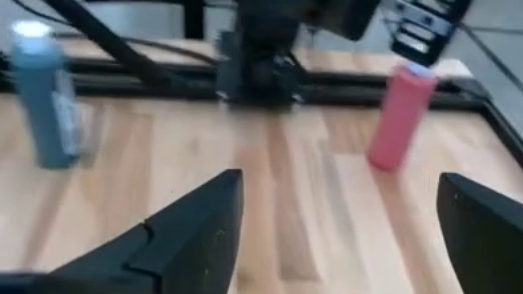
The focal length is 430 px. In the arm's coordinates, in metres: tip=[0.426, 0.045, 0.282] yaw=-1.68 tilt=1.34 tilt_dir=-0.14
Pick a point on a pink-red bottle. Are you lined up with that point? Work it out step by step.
Pink-red bottle: at (403, 116)
Spot straight below the gripper: below the picture
Gap right in the picture ≈ 0.139 m
Gap up in the picture ≈ 0.346 m
Picture right, in the arm's axes = (cos(yaw), sin(yaw)) = (cos(-1.68), sin(-1.68)) = (-0.109, -0.994)
Picture up, in the arm's axes = (-sin(yaw), cos(yaw)) = (0.994, -0.109)
Move = gap right × picture right + gap up × picture up = 0.139 × (-0.109, -0.994) + 0.346 × (0.994, -0.109) = (0.329, -0.176) m
Goal = tip + move = (0.426, 0.045) + (0.329, -0.176) = (0.755, -0.131) m
Length of the move = √(0.329² + (-0.176)²) = 0.373 m
Lined up (within 0.02 m)? 0.373 ≥ 0.02, so no
